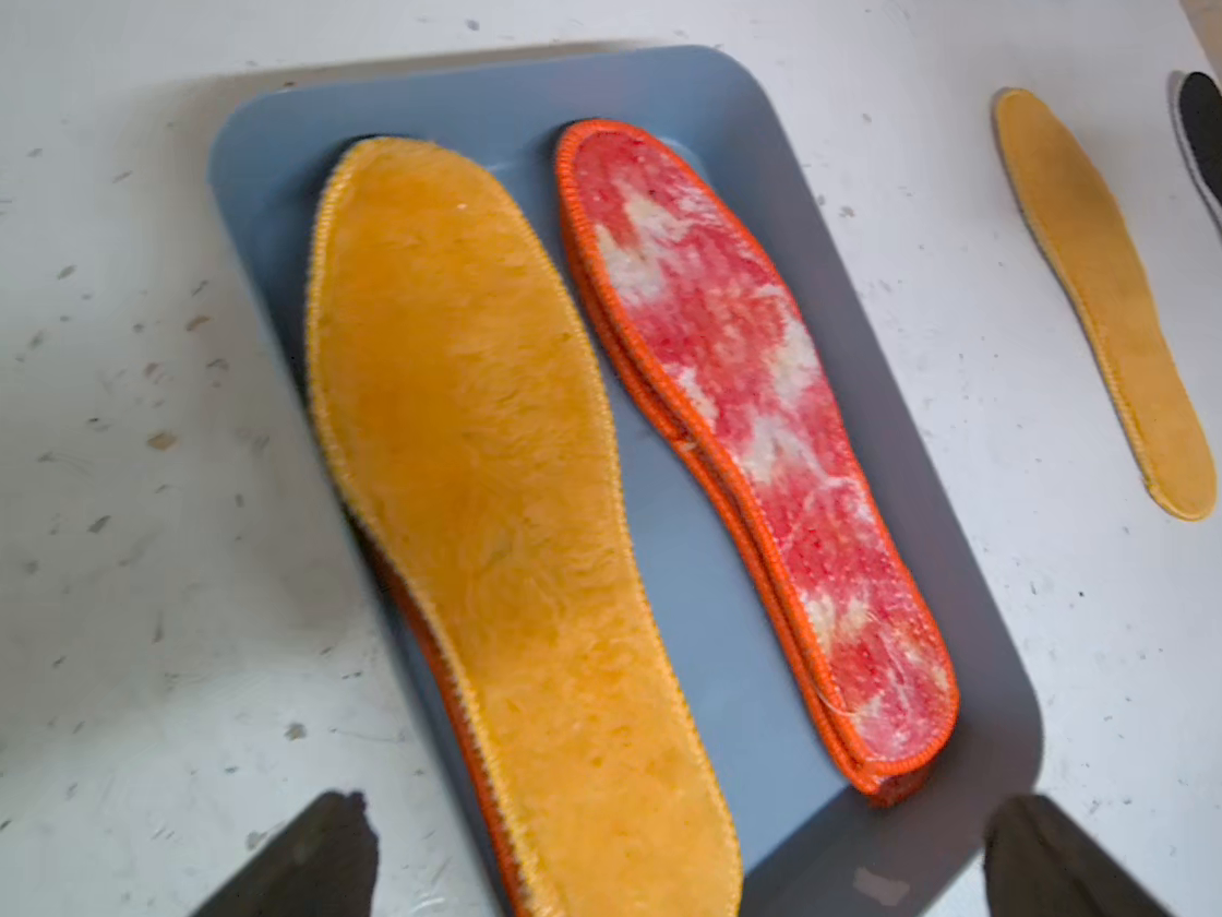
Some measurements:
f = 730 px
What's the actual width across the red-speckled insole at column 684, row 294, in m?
I'd put it at 0.058 meters.
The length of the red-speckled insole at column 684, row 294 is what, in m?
It's 0.241 meters long.
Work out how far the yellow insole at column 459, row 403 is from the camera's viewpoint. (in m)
Estimated at 0.204 meters.
